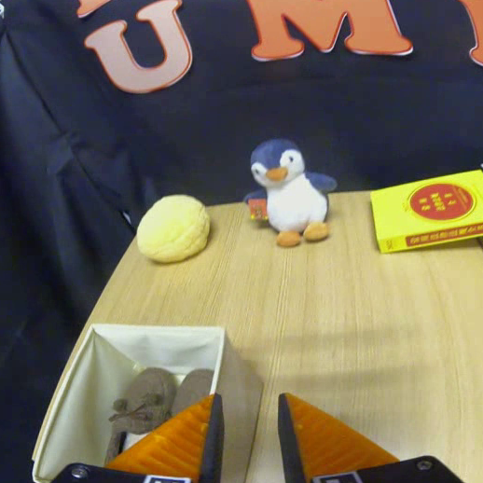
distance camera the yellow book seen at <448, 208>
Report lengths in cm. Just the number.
45.8
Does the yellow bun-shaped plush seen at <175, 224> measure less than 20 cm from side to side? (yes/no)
Yes
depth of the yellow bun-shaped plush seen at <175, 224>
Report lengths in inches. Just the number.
23.2
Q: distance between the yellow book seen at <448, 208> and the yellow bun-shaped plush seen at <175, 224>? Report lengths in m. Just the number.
0.527
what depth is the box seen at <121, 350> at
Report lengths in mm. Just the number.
380
